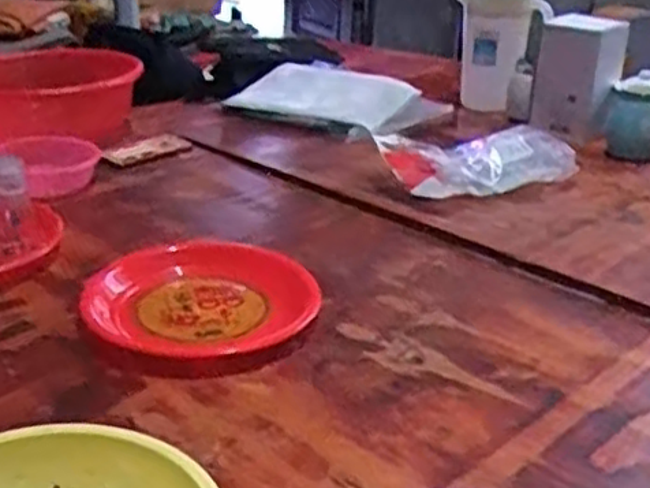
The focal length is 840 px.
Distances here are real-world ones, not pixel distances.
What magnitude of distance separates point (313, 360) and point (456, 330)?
176 millimetres

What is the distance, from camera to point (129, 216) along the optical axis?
1.27 m

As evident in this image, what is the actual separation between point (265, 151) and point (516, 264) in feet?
2.09

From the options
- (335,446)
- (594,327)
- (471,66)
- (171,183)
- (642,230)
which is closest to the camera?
(335,446)

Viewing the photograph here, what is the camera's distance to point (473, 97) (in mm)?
1710

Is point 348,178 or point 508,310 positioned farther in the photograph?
point 348,178

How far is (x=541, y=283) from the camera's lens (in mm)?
1027

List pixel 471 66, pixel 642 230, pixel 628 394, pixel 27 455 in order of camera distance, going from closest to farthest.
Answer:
pixel 27 455 < pixel 628 394 < pixel 642 230 < pixel 471 66

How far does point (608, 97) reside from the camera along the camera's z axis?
4.986 ft

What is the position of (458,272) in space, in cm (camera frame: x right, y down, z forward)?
(16.0, 3.4, 104.2)

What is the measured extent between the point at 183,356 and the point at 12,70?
3.144ft

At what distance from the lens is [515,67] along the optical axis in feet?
5.38

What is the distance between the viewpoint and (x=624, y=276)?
104.7 cm

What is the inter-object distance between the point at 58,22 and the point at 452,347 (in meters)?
1.42

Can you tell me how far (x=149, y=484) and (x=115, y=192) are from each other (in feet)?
2.58

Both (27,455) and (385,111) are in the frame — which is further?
(385,111)

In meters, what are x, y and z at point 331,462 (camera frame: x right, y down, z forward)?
(0.005, 0.184, 0.719)

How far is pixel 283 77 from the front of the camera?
5.656 feet

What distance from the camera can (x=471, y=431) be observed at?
78.8cm

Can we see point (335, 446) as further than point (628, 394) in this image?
No

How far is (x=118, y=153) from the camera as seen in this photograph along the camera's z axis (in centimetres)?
139.2

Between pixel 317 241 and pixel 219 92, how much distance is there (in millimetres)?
693

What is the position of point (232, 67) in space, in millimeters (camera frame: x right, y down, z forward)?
(-190, -363, 1721)
